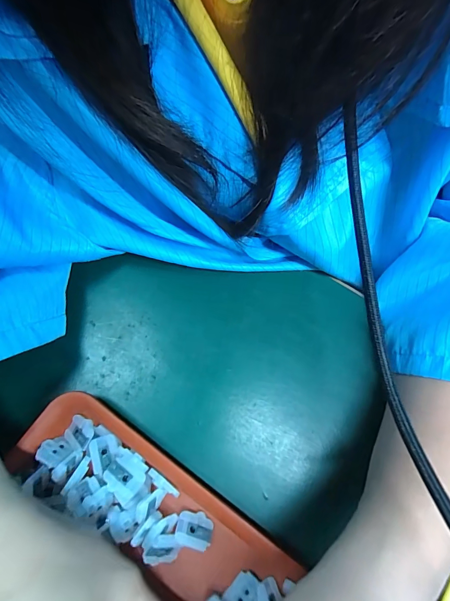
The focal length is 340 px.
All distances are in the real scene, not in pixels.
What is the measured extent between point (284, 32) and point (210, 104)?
4.5 cm

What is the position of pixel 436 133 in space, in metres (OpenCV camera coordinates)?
(0.097, -0.077, 0.157)

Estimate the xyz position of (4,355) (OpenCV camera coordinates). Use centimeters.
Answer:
(-11.5, 2.8, 17.8)

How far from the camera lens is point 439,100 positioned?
0.470 feet

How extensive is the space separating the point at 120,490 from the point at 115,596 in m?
0.05

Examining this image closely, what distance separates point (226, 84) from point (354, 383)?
0.19 m

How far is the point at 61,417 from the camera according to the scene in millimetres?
209

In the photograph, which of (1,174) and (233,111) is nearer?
(233,111)

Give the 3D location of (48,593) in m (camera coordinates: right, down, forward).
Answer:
(-0.065, 0.108, 0.125)

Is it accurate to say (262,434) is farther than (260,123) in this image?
Yes

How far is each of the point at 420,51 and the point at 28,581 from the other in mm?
246

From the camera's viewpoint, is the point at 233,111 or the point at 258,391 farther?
the point at 258,391

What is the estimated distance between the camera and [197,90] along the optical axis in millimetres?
171

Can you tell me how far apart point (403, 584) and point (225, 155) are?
0.696 feet

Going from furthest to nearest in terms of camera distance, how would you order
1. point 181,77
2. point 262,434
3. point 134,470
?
point 262,434, point 134,470, point 181,77

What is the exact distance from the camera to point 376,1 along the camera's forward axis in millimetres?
132

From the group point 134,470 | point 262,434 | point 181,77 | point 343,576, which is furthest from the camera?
point 262,434

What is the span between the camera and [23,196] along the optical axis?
207mm

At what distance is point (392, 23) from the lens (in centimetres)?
13.2

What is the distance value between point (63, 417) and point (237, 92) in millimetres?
208

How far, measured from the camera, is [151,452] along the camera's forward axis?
199 millimetres

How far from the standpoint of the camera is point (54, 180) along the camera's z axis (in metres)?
0.22

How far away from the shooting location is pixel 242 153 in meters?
0.19
